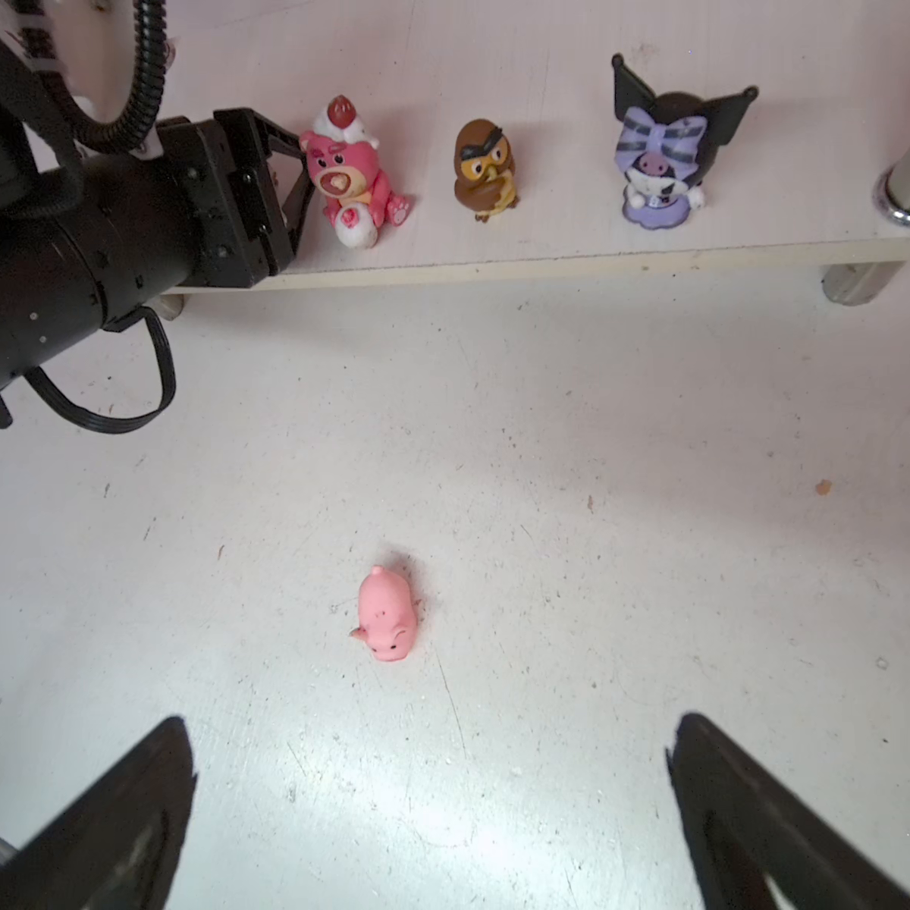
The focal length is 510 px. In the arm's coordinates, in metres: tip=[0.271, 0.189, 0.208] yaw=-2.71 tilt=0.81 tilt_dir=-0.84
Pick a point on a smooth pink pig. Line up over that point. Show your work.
Smooth pink pig: pixel (387, 616)
Spot straight below the gripper: (537, 666)
Gap right in the image ≈ -0.079 m
Gap up in the image ≈ 0.023 m
Image right, in the arm's axes = (cos(yaw), sin(yaw)) = (cos(-2.71), sin(-2.71)) = (-0.908, -0.418)
Image up, in the arm's axes = (-sin(yaw), cos(yaw)) = (0.418, -0.908)
Move = gap right × image right + gap up × image up = -0.079 × (-0.908, -0.418) + 0.023 × (0.418, -0.908) = (0.081, 0.012) m
Target = tip + move = (0.271, 0.189) + (0.081, 0.012) = (0.352, 0.201) m
Distance to move = √(0.081² + 0.012²) = 0.082 m
Lined up already (within 0.02 m)? 0.082 ≥ 0.02, so no
